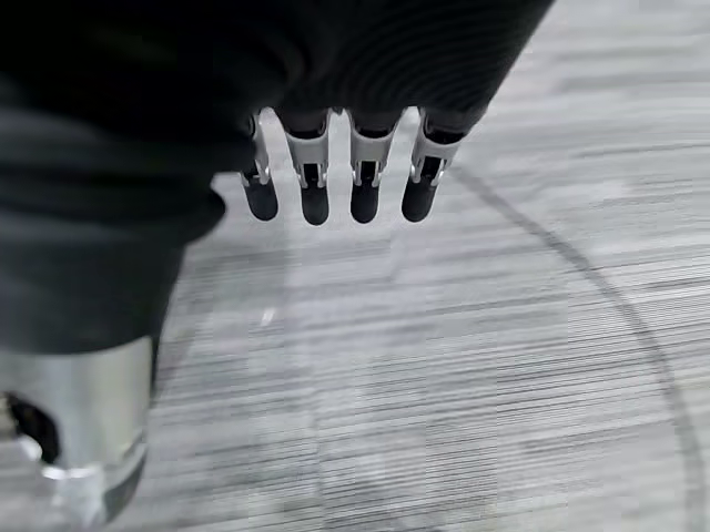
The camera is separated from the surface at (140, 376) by 11.4cm.
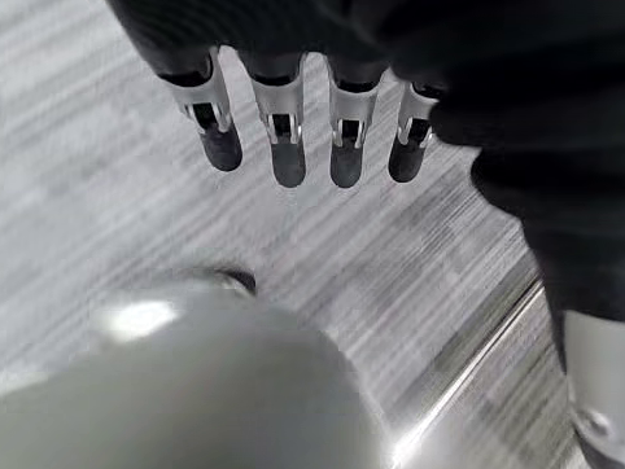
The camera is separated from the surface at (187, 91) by 13.0cm.
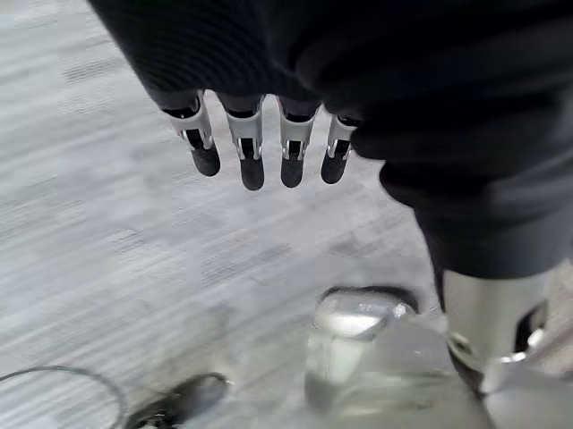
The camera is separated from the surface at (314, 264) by 64.8cm.
